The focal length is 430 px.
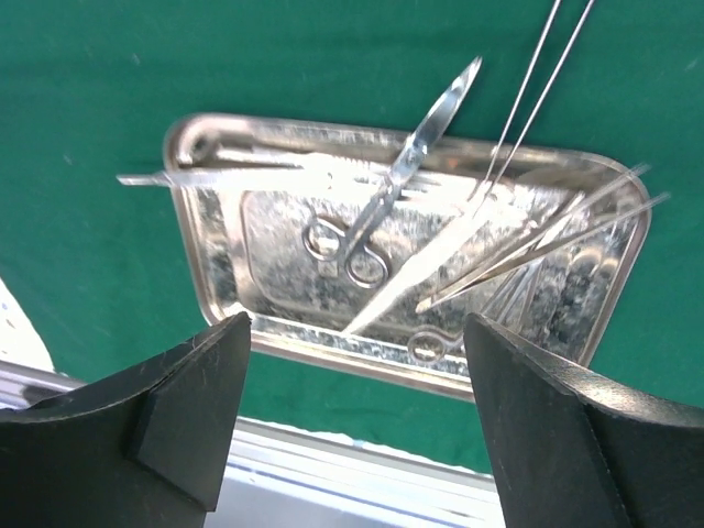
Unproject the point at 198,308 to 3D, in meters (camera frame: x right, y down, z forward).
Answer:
(-0.120, 0.028, 0.319)

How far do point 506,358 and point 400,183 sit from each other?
0.131 m

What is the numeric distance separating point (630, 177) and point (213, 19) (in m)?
0.201

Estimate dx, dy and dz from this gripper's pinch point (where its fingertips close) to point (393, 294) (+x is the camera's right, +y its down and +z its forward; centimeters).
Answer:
(2.1, -0.4, 10.9)

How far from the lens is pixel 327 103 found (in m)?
0.206

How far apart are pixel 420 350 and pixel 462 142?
0.136m

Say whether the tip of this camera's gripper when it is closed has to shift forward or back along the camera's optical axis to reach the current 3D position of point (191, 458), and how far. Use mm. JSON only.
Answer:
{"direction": "back", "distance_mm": 53}

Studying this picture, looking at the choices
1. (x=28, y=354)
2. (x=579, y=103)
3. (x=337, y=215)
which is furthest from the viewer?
(x=28, y=354)

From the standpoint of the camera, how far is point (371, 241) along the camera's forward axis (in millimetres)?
242

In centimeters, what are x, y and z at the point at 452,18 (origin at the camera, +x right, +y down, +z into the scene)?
(3.7, -10.1, 17.2)

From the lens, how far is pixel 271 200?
0.811 ft

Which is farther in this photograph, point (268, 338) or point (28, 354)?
point (28, 354)

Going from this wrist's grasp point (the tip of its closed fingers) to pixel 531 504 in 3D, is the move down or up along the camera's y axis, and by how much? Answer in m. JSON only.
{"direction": "down", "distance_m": 0.032}

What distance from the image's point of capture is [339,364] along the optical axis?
0.303 meters

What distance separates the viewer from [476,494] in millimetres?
358

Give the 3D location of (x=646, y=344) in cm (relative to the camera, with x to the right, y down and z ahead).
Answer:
(15.3, 4.0, 23.0)

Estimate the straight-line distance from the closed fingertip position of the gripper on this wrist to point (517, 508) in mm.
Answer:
73

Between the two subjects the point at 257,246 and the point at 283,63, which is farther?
the point at 257,246

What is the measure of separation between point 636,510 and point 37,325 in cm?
48.8

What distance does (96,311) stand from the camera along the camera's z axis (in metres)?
0.358

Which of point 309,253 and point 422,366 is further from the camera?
point 422,366

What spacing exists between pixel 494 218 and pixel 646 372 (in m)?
0.127

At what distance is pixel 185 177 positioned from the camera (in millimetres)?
254

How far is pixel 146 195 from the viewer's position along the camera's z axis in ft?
0.891

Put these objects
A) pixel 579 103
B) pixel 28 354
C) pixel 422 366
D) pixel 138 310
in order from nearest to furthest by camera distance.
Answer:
1. pixel 579 103
2. pixel 422 366
3. pixel 138 310
4. pixel 28 354

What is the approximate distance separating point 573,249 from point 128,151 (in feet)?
0.835

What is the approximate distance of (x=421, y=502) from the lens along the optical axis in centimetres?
38.7
